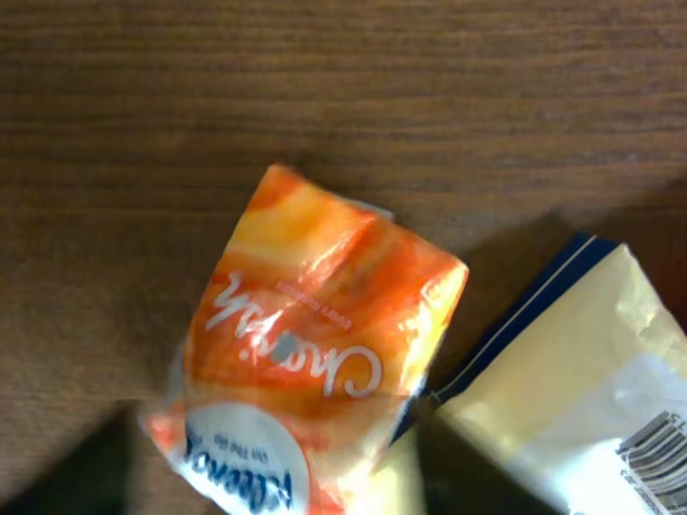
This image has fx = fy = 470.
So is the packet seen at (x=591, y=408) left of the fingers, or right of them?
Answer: right
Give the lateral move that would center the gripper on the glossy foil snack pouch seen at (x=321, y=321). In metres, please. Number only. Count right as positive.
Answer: +0.010
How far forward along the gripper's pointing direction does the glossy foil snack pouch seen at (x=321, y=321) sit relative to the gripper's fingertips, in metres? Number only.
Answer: 0.008
